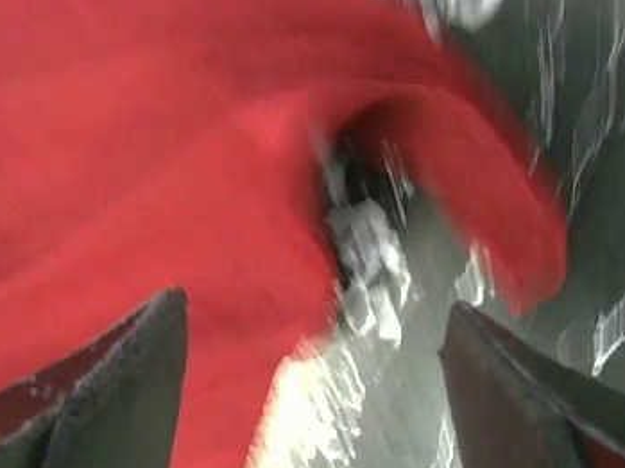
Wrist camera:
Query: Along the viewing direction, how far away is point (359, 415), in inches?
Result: Point (359, 415) sits about 11.5 inches away.
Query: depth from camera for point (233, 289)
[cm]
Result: The camera is 30.9 centimetres from point (233, 289).
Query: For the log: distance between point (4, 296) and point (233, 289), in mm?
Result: Around 124 millimetres, point to point.
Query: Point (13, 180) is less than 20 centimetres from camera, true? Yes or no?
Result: no
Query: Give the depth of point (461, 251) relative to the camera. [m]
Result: Somewhere near 0.274 metres.
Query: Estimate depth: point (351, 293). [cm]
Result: I'd say 29.1 centimetres.
